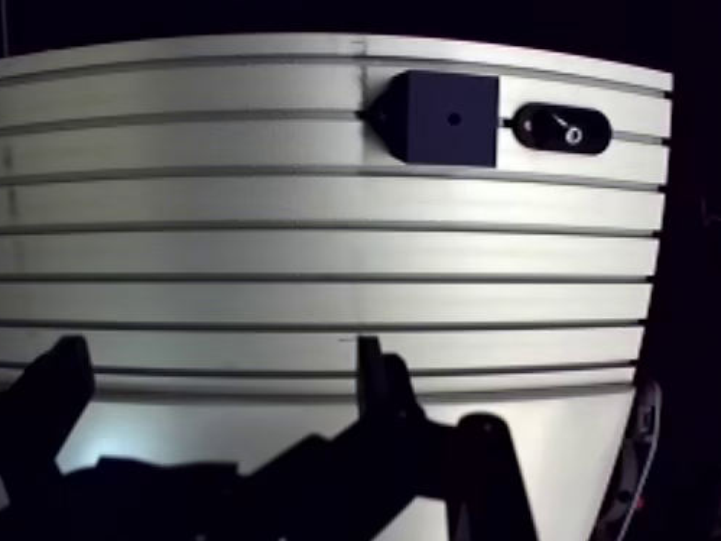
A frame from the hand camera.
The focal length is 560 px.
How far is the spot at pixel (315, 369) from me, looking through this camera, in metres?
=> roughly 0.543 metres
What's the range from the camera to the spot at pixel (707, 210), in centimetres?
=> roughly 159.0 centimetres
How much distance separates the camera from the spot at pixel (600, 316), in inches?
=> roughly 22.0 inches
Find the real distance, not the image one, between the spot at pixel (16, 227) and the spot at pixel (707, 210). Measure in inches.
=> roughly 74.2 inches
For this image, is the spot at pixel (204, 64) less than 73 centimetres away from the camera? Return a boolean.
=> true
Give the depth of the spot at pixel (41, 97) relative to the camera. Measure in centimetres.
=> roughly 44.3 centimetres
